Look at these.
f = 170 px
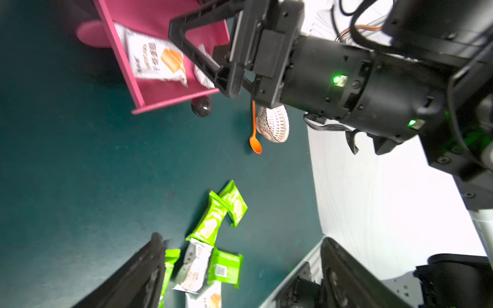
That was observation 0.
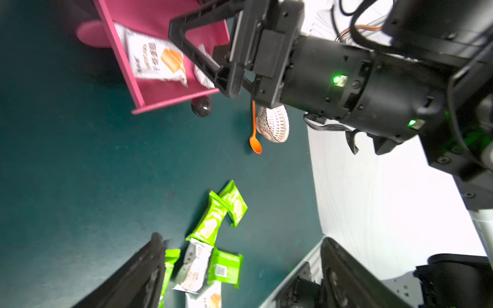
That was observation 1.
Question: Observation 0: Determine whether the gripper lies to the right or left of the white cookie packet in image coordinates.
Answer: right

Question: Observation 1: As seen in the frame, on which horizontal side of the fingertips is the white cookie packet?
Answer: left

